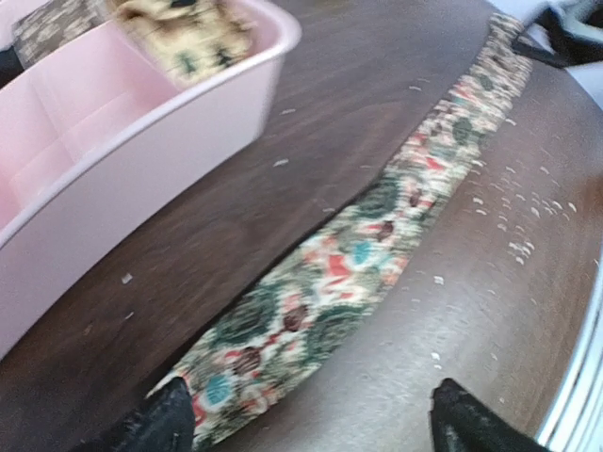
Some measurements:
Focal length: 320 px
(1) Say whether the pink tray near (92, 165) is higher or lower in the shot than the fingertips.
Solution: In the shot, the pink tray near (92, 165) appears higher than the fingertips.
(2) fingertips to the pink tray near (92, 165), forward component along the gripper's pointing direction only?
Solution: About 0.034 meters.
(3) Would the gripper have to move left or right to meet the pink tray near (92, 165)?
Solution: Left, as far as I can tell.
